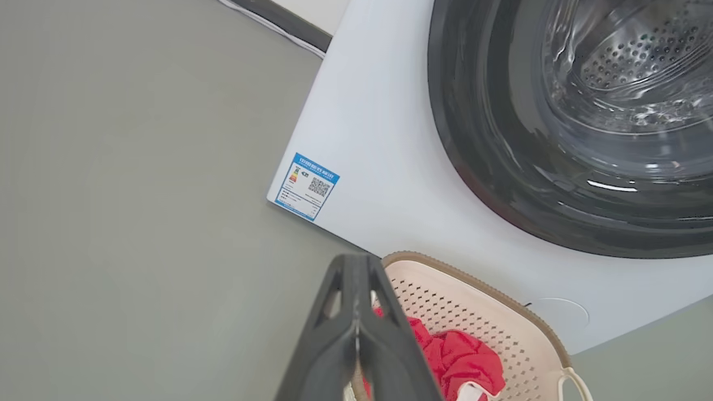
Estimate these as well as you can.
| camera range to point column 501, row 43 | 41.6 centimeters |
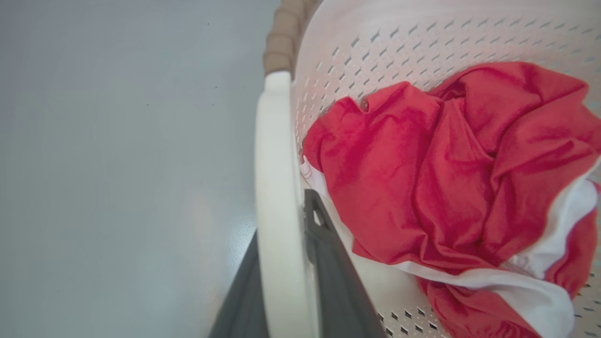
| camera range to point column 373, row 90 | 20.3 centimeters |
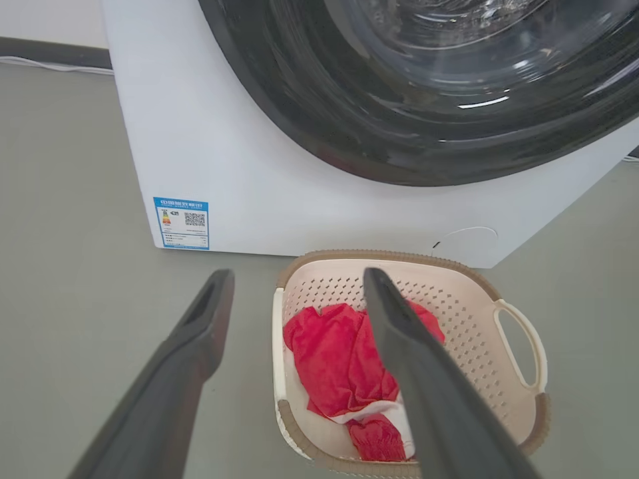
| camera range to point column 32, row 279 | 47.9 centimeters |
